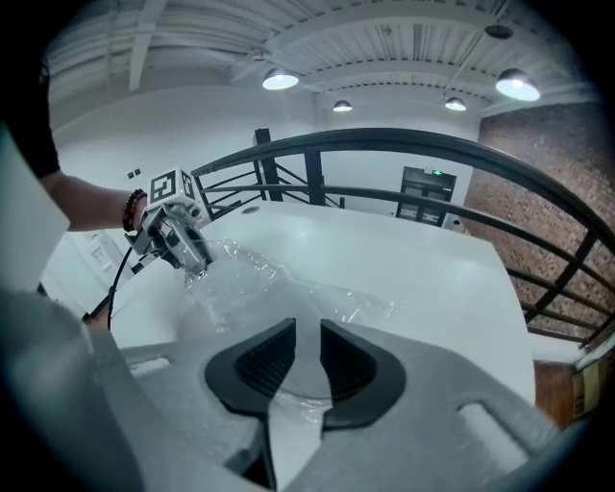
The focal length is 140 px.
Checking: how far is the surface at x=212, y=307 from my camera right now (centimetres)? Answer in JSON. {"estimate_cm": 18.4}
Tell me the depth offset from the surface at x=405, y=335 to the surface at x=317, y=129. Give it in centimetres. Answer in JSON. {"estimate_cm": 433.3}
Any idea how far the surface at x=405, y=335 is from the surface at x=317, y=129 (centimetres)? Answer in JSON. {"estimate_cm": 623.9}
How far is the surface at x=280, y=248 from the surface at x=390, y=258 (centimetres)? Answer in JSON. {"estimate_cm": 20.5}
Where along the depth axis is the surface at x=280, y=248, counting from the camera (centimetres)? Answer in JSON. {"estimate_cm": 28.6}
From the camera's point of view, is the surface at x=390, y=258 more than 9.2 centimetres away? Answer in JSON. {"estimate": true}
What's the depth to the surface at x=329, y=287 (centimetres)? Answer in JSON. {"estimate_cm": 19.7}
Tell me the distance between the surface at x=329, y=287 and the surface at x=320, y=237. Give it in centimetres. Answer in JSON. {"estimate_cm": 12.6}
